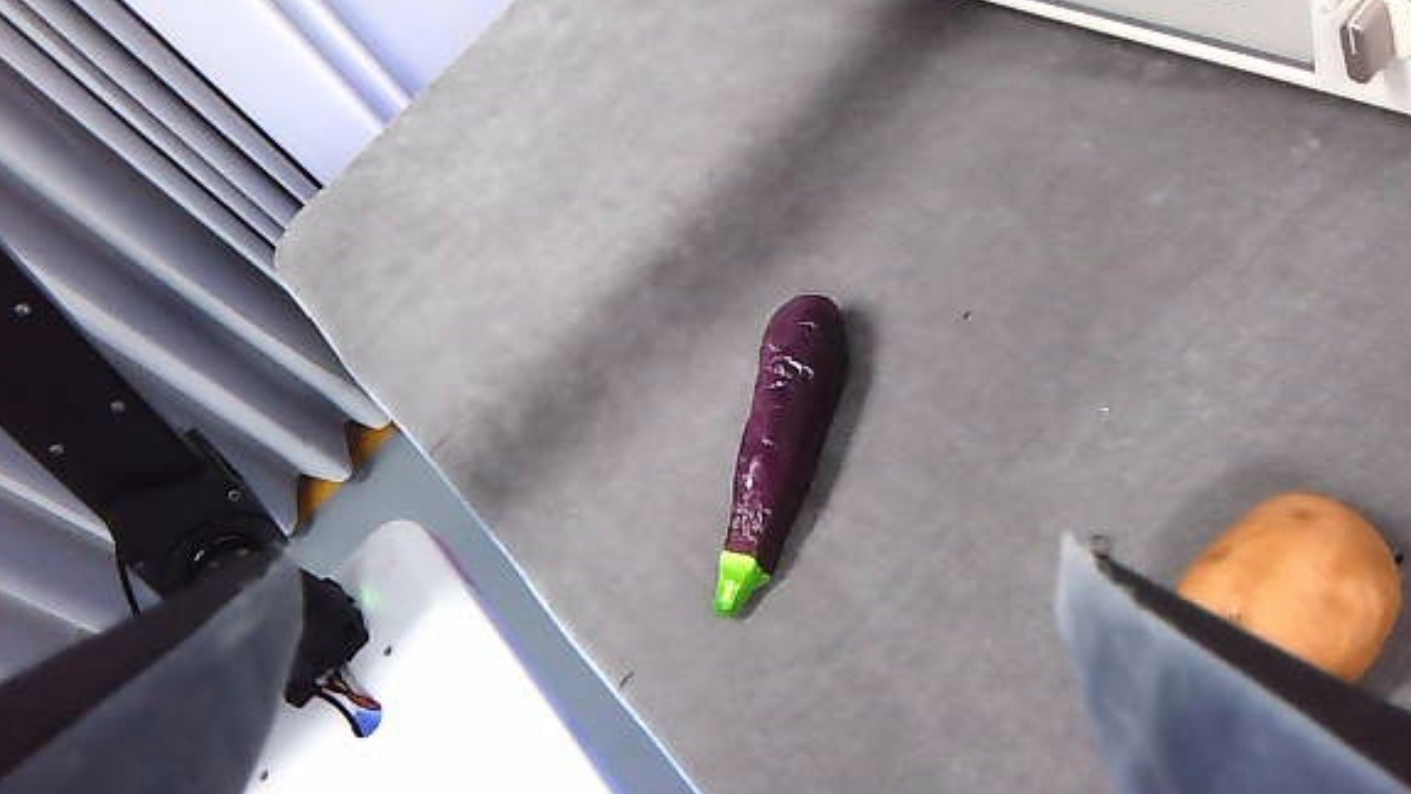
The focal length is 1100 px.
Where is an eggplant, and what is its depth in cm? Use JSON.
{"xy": [805, 357], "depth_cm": 54.8}
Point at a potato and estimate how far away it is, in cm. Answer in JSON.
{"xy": [1301, 573], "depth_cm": 37.4}
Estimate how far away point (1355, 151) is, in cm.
51.0
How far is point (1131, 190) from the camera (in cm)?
55.6
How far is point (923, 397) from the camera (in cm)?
54.9
